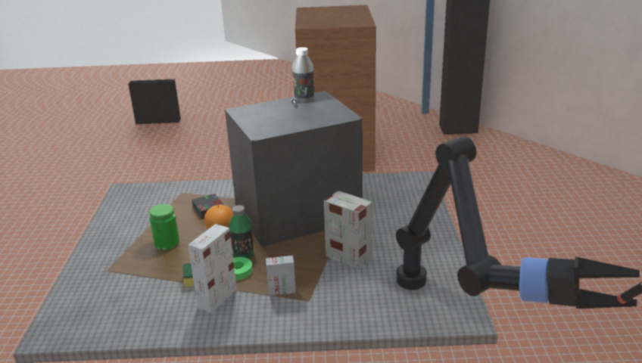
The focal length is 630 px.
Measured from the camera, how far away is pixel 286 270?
1465mm

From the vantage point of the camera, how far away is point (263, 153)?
1.560 metres

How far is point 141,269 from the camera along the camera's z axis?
1.605 meters

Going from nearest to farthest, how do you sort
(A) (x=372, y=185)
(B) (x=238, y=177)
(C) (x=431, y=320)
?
(C) (x=431, y=320)
(B) (x=238, y=177)
(A) (x=372, y=185)

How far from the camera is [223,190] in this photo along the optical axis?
6.465 ft

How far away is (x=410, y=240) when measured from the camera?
1424 millimetres

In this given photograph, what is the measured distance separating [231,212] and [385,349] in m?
1.105

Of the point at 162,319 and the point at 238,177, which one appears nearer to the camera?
the point at 162,319

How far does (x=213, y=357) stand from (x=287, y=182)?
1175 mm

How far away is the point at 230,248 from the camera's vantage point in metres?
1.457

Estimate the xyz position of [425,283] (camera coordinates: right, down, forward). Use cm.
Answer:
(24.8, 24.3, 150.1)

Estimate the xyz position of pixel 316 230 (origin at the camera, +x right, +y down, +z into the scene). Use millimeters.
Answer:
(-13, 134, 1726)

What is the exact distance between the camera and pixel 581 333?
2556 millimetres

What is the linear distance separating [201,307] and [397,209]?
656 mm

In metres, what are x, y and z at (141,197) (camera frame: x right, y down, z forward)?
(-0.554, 0.048, 1.950)

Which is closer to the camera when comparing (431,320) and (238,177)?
(431,320)

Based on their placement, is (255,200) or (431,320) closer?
(431,320)

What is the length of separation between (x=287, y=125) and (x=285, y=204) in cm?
20.8

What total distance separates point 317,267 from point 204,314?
31.0 centimetres

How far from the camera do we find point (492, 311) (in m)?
2.690

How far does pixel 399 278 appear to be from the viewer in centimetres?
149.8

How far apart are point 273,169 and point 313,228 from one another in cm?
23.0

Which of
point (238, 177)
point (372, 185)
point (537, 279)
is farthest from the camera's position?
point (372, 185)
